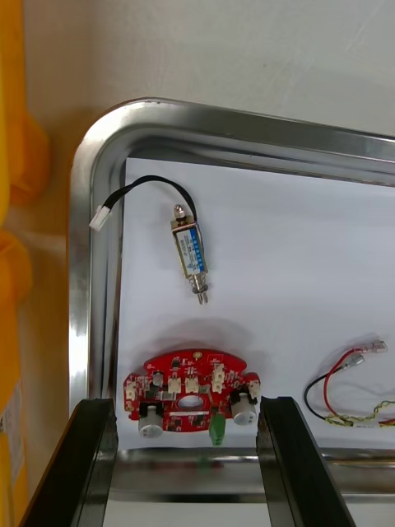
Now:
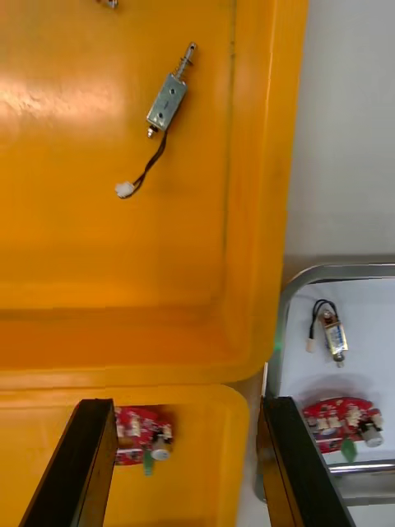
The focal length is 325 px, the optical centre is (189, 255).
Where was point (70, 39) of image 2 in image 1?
out of view
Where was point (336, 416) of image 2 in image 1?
[195, 377]
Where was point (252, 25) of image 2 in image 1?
out of view
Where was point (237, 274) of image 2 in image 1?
out of view
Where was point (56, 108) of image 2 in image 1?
out of view
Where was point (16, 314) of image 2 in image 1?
out of view
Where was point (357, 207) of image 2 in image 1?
[233, 41]
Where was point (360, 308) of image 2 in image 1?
[236, 216]
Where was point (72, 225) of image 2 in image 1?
out of view
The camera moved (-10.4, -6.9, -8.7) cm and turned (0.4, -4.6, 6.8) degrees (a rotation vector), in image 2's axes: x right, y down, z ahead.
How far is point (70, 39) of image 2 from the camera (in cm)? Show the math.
Match in image 1: out of view, so can't triangulate
Estimated depth ≈ 19.0 cm
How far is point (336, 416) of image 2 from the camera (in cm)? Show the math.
Match in image 1: (195, 377)
Lens distortion: small
With the camera's turn undone = (195, 377) rotated by (-0.4, 4.6, -6.8) degrees = (236, 377)
Parallax in x = 236 - 336 = -100 px
Pixels from centre = 236 - 189 = 47 px
Depth = (focal length × move right - pixels from centre × move ahead) / parallax = (325 × (-10.4) - 47 × (-8.7)) / (-100) = (-3380 - (-408.9)) / (-100) = -2971.1 / (-100) = 29.7 cm
